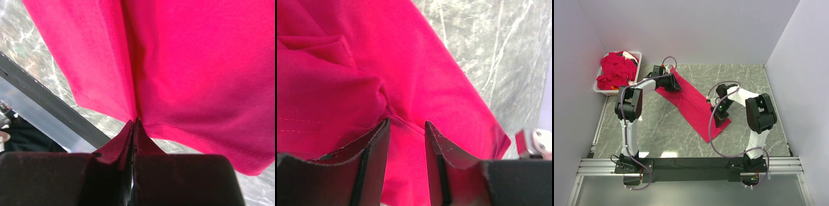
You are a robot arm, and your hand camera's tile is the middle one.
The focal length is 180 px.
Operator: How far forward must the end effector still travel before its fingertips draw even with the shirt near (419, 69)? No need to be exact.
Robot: 7 centimeters or so.
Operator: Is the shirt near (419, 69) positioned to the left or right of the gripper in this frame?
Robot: I'm going with right.
